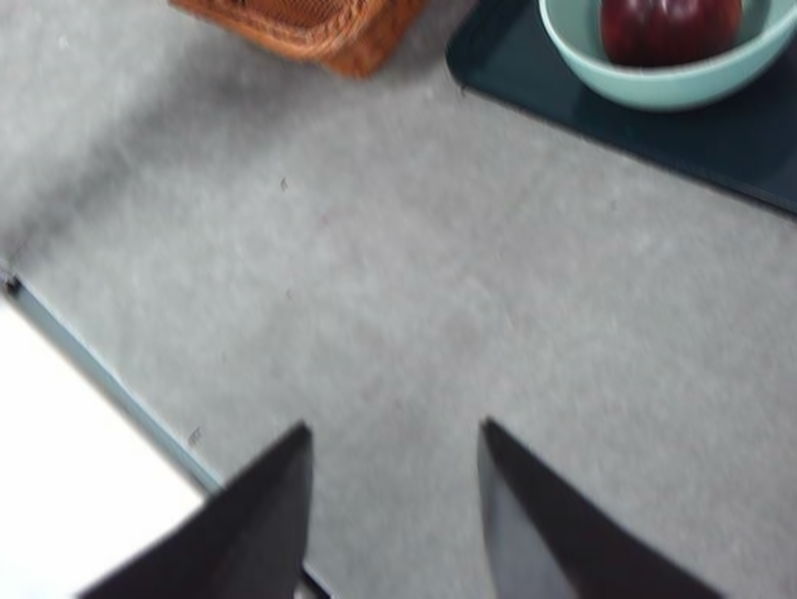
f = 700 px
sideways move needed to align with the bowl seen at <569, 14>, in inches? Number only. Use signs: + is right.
+3.5
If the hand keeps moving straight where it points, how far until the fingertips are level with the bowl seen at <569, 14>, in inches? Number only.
10.8
